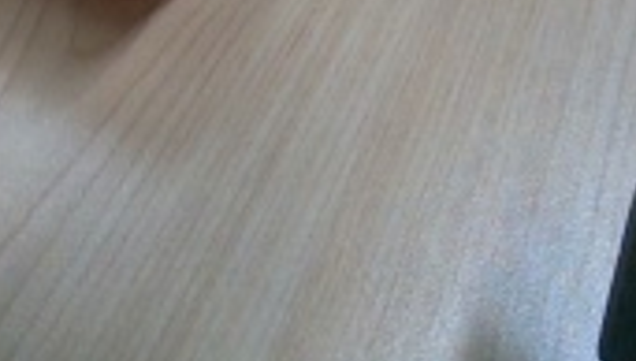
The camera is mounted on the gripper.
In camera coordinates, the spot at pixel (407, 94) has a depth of 13.2 centimeters.
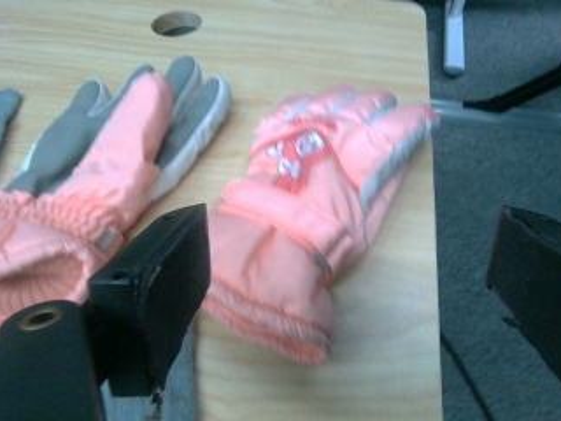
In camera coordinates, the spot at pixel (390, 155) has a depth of 22.3 centimeters.
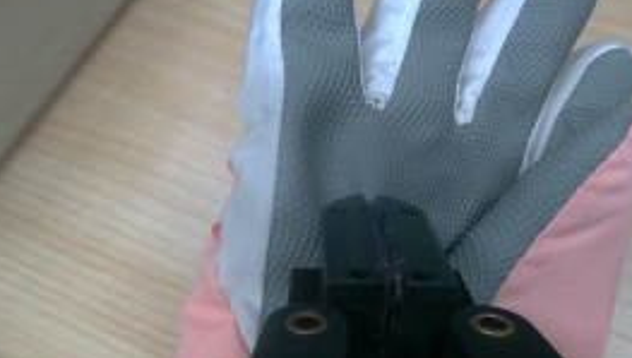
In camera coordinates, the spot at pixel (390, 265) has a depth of 8.5 centimeters.
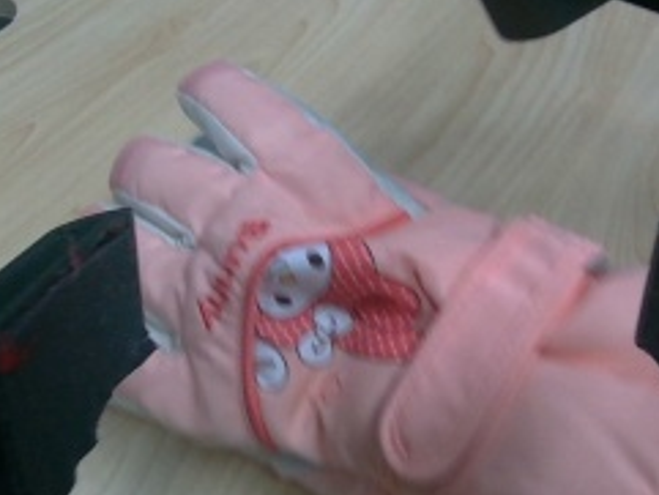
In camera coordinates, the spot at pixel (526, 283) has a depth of 13.9 centimeters.
